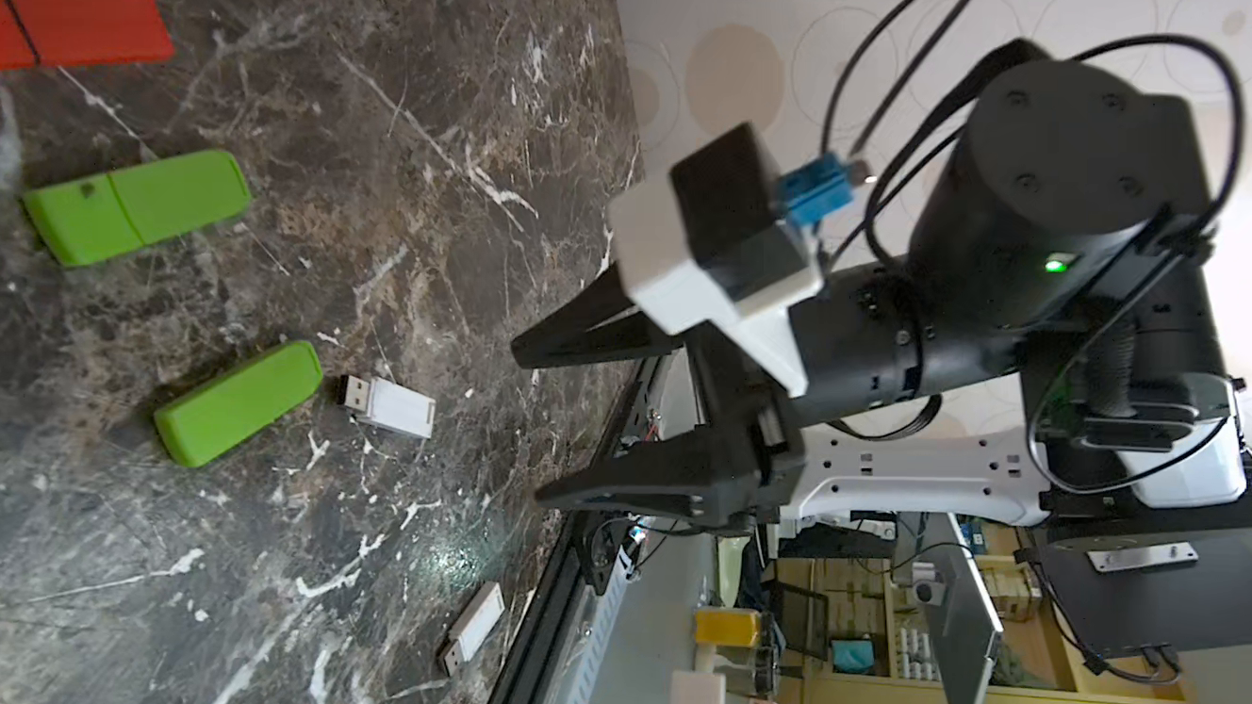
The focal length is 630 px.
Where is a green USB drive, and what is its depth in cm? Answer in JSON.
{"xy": [239, 402], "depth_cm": 20.2}
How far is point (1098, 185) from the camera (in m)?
0.176
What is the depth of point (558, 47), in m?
0.456
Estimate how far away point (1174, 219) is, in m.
0.180
